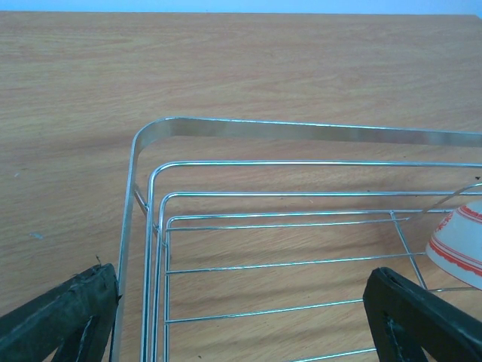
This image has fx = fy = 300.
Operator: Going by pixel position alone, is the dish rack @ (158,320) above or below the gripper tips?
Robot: In the camera image, the dish rack @ (158,320) is below the gripper tips.
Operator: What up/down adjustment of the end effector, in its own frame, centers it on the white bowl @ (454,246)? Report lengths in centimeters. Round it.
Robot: Shift 6 cm down.
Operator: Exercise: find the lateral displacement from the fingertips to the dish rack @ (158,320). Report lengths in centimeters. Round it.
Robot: Something like 6 cm left.
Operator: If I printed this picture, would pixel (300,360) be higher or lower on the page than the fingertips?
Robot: In the picture, pixel (300,360) appears lower than the fingertips.
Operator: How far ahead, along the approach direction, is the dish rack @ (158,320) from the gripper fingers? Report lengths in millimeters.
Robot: Estimated 66 mm.
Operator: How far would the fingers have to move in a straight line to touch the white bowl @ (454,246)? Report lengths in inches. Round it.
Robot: 7 in in a straight line.
